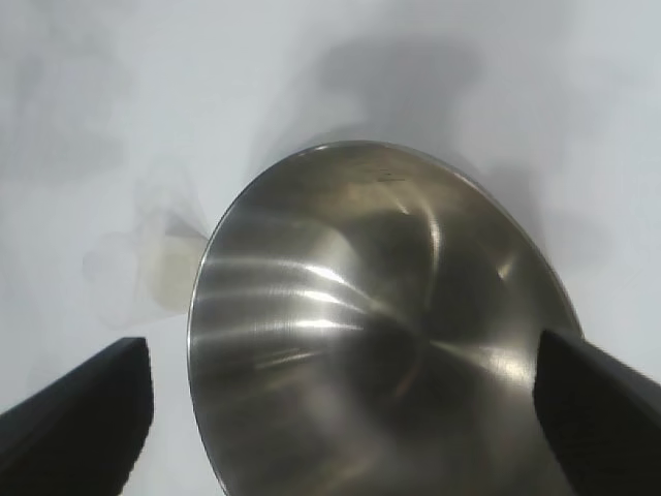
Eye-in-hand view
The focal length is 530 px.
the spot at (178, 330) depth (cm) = 40.6
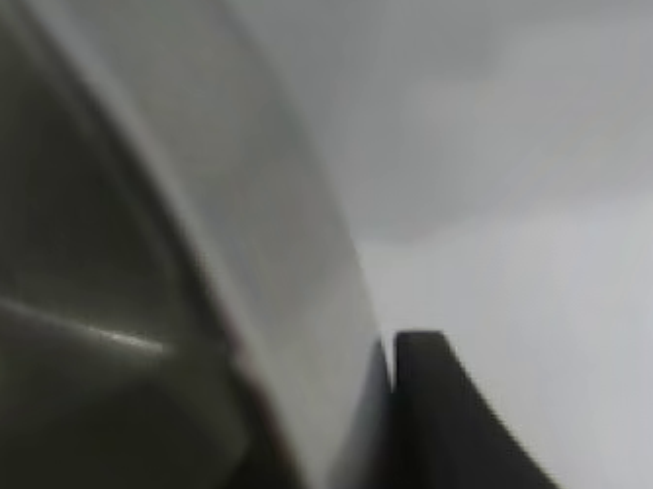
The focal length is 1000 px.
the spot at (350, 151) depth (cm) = 18.8
